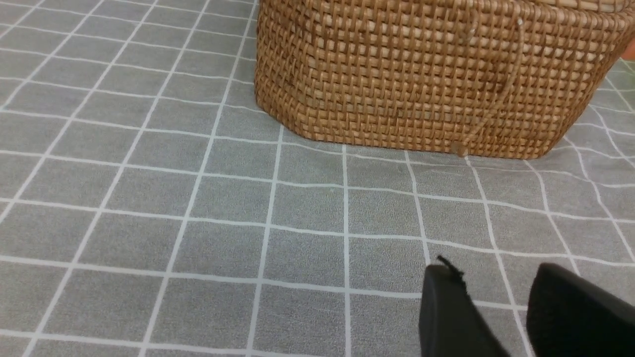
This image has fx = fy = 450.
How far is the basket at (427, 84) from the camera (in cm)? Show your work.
True span ≈ 24.9 cm
Edge pixels: (254, 79), (602, 79)
Span in pixels = 602 − 254 = 348 px
Depth = focal length × true span / span in pixels = 450 × 24.9 / 348 = 32.2 cm
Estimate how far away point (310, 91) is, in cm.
30.7
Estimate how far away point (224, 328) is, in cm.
21.9
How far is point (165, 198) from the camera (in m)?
0.273
